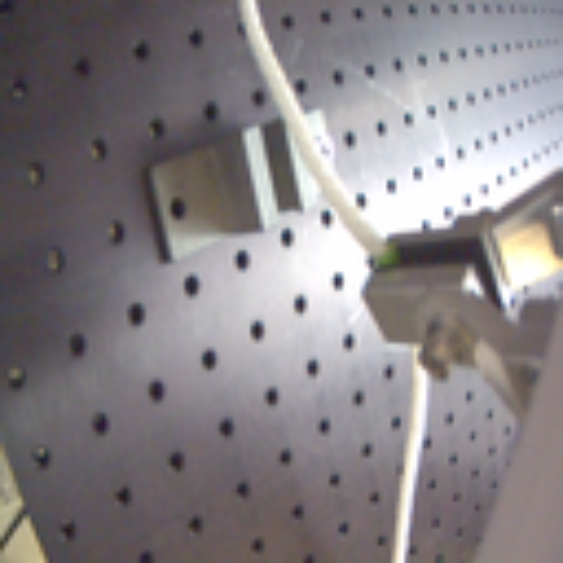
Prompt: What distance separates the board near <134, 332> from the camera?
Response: 17.5cm

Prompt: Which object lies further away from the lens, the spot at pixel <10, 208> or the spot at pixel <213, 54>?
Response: the spot at pixel <213, 54>

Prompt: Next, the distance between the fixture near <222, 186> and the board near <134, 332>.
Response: 5.7cm

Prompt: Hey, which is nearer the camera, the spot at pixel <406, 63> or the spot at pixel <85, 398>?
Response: the spot at pixel <85, 398>

